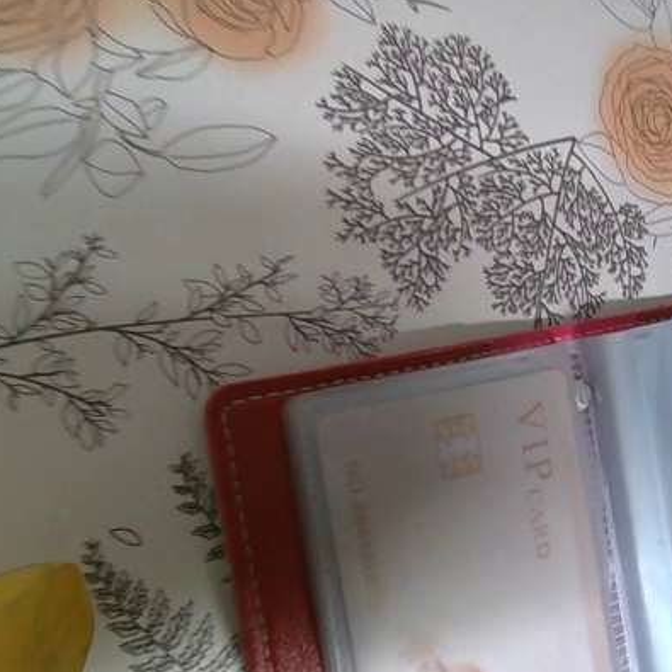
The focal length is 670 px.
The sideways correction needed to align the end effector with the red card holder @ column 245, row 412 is 29 millimeters left.
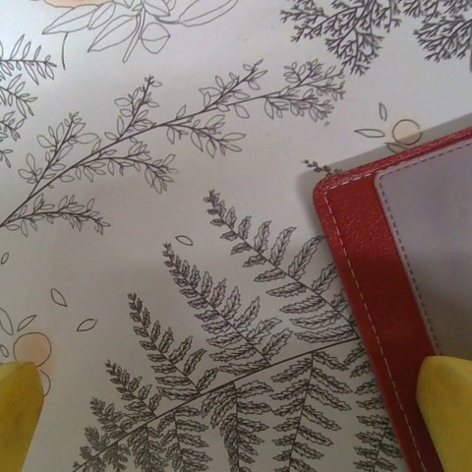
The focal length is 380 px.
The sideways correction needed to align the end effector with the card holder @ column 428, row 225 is 50 millimeters right.
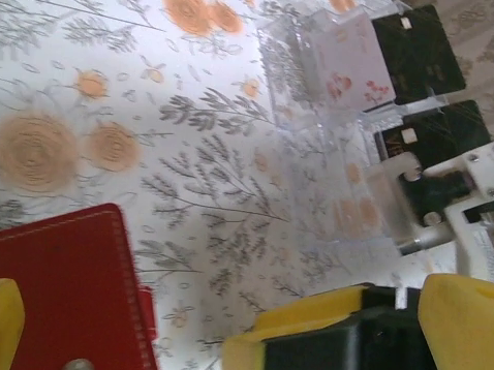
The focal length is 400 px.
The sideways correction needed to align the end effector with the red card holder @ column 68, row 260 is 51 millimeters left.
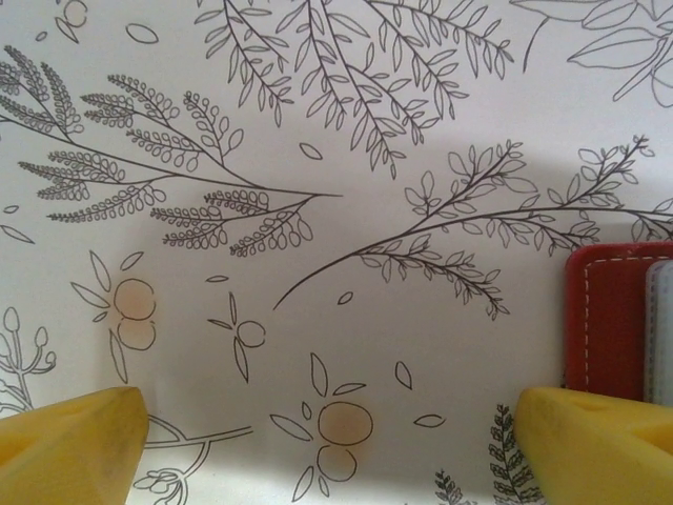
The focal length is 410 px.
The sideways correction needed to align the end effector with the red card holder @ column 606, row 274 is 55 millimeters right.
